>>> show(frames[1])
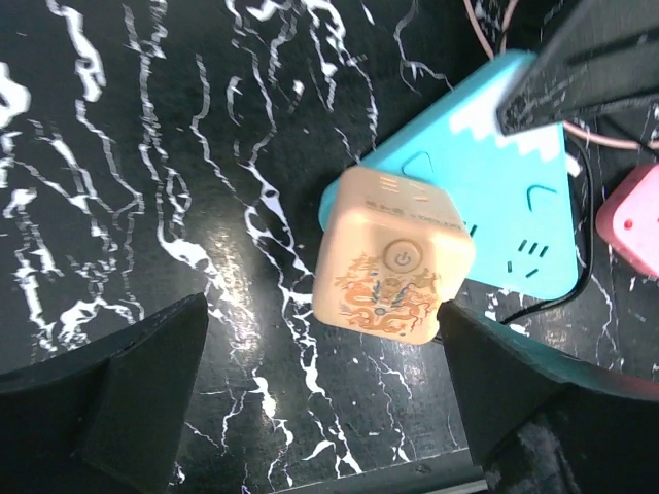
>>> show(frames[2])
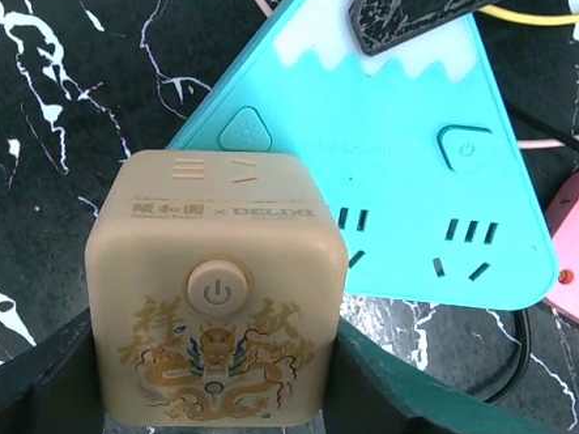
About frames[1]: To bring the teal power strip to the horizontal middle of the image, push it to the left.
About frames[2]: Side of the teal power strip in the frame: right.
